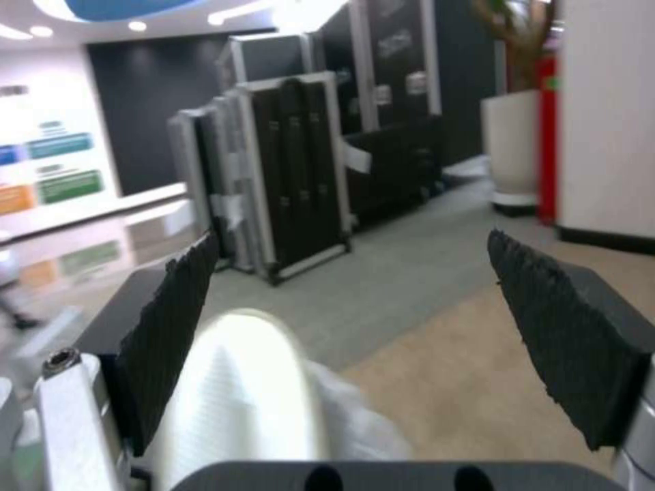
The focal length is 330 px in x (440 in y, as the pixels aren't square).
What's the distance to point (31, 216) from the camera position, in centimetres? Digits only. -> 504.7
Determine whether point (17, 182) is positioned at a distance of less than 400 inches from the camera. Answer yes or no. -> yes
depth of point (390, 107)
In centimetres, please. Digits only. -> 260.1
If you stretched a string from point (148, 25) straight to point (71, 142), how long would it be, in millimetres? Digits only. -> 1807
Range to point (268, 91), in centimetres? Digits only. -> 151.7
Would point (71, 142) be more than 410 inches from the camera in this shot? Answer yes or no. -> no
